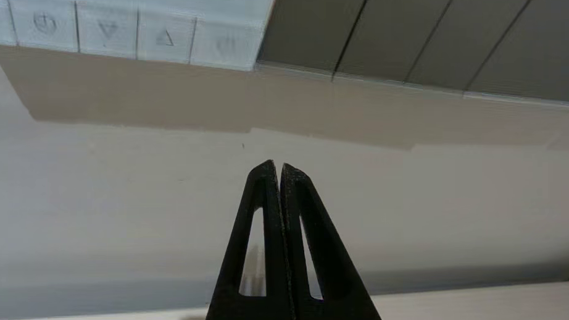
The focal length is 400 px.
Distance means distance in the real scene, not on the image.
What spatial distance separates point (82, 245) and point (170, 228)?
0.169 feet

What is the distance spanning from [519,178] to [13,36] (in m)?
0.285

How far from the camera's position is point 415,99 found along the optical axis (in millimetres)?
192

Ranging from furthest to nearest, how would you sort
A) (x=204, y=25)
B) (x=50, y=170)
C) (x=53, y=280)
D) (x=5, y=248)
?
(x=53, y=280) → (x=5, y=248) → (x=50, y=170) → (x=204, y=25)

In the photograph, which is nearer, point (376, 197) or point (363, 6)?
point (363, 6)

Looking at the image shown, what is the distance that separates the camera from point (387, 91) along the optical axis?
0.604 feet

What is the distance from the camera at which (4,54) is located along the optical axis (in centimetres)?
12.6

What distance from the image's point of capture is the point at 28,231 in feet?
0.646

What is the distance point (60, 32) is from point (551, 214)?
0.354 metres

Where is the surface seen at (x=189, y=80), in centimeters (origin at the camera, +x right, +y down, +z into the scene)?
(-3.7, -3.0, 15.3)

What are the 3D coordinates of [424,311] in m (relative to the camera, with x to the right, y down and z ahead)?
(0.106, 0.115, 0.308)

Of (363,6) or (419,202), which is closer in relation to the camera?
(363,6)

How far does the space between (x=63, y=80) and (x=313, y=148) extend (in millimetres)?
115

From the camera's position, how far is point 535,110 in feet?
0.723

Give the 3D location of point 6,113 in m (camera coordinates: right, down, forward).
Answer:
(-0.105, -0.018, 0.143)

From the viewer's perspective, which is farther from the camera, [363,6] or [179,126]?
[179,126]

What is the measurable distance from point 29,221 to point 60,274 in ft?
0.200

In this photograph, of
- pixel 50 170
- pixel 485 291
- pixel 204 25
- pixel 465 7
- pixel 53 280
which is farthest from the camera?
pixel 485 291

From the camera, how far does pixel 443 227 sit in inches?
11.95

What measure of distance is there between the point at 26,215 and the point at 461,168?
24.2 cm

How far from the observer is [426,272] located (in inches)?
14.44

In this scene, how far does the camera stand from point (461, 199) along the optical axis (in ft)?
0.910

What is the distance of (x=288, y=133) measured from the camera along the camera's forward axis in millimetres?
189
